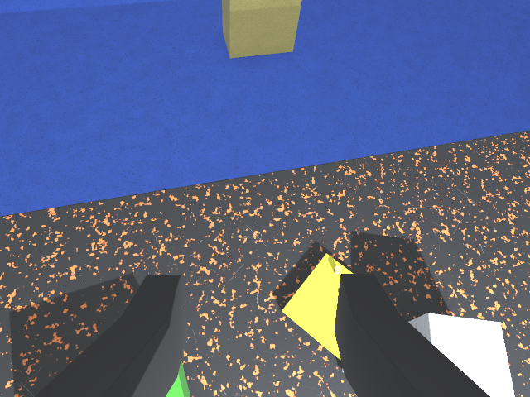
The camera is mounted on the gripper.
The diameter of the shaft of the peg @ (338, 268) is 6 mm.
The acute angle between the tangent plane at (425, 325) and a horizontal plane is 89 deg.
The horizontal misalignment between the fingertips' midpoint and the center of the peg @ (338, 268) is 121 mm.
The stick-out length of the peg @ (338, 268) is 7 mm.
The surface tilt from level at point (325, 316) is 0 deg.
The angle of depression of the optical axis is 61 deg.
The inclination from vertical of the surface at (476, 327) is 90 deg.
